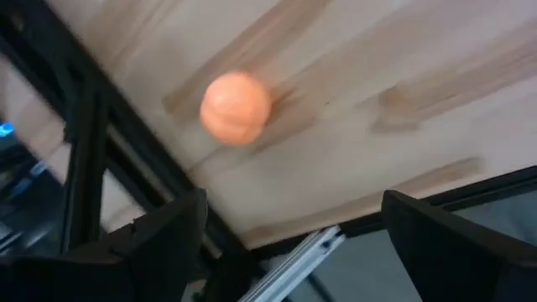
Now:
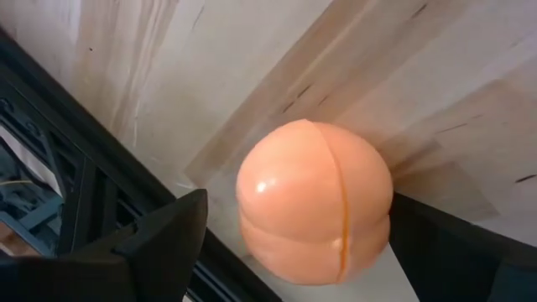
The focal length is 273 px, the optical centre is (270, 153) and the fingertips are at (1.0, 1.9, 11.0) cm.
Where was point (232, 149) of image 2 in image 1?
[198, 85]
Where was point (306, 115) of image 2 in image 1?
[242, 67]
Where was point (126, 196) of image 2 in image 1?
[116, 115]
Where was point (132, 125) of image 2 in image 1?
[126, 65]
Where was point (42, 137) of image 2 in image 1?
[51, 57]
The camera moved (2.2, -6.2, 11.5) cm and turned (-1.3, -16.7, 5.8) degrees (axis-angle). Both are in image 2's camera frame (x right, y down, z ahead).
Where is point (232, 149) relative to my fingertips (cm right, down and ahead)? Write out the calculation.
Same point in image 1: (198, 85)
Lens distortion: small
With the camera's turn undone = (198, 85) rotated by (1.3, 16.7, -5.8) degrees = (272, 84)
Shift in y = 84 - 149 = -65 px
Pixels from centre = 84 - 153 = -69 px
Depth = (focal length * move down - pixels from centre * move ahead) / shift = (273 * (-6.2) - (-69) * 11.5) / (-65) = (-1692.6 - (-793.5)) / (-65) = -899.1 / (-65) = 13.8 cm
Right of the camera = (x - centre x) * depth / focal length = (232 - 270) * 13.8 / 273 = -1.9 cm
Down from the camera = (y - centre y) * depth / focal length = (149 - 153) * 13.8 / 273 = -0.2 cm
Offset = (right, down, depth) - fingertips = (-1.9, -0.2, 13.8) - (1.0, 1.9, 11.0) = (-2.9, -2.1, 2.8) cm
Between the fingers? no
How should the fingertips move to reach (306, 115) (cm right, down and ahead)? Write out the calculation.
Same point in image 1: (242, 67)
Lens distortion: small
With the camera's turn undone = (242, 67) rotated by (1.3, 16.7, -5.8) degrees = (313, 59)
Shift in y = 59 - 115 = -56 px
Pixels from centre = 59 - 153 = -94 px
Depth = (focal length * move down - pixels from centre * move ahead) / shift = (273 * (-6.2) - (-94) * 11.5) / (-56) = (-1692.6 - (-1081)) / (-56) = -611.6 / (-56) = 10.9 cm
Right of the camera = (x - centre x) * depth / focal length = (306 - 270) * 10.9 / 273 = 1.4 cm
Down from the camera = (y - centre y) * depth / focal length = (115 - 153) * 10.9 / 273 = -1.5 cm
Offset = (right, down, depth) - fingertips = (1.4, -1.5, 10.9) - (1.0, 1.9, 11.0) = (0.4, -3.4, -0.1) cm
Between the fingers? no
